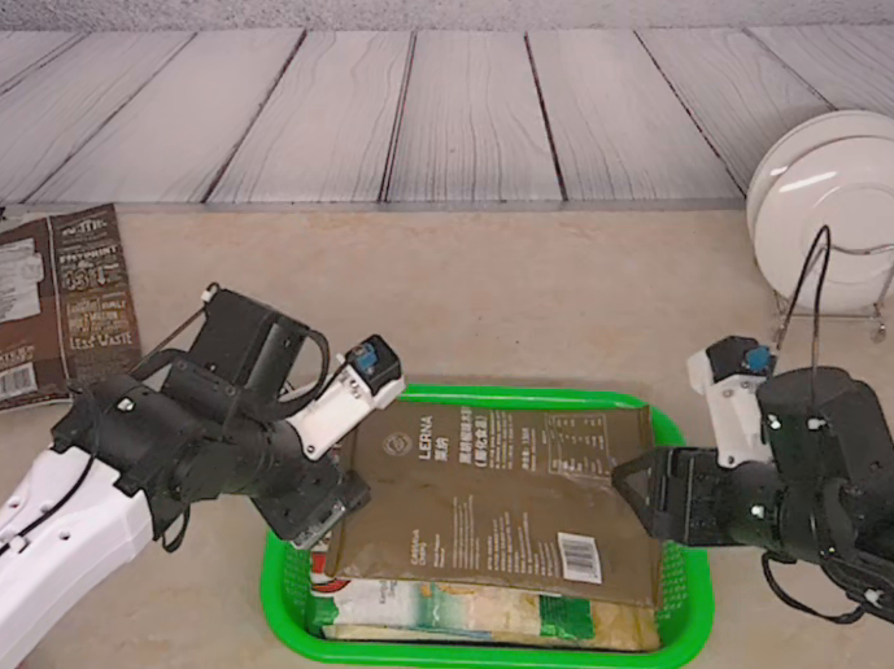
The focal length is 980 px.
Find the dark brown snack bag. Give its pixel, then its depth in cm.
(64, 267), 115.5 cm
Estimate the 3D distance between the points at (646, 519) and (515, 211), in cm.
61.0
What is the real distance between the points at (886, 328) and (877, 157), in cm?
19.5
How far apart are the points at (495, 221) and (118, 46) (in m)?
0.491
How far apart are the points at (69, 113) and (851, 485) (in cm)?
94.2
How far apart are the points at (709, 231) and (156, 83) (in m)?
0.693
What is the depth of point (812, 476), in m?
0.589
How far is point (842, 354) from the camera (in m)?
1.080
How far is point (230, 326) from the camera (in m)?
0.598
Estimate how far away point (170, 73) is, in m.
1.125
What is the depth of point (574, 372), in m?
1.095
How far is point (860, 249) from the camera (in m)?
1.011
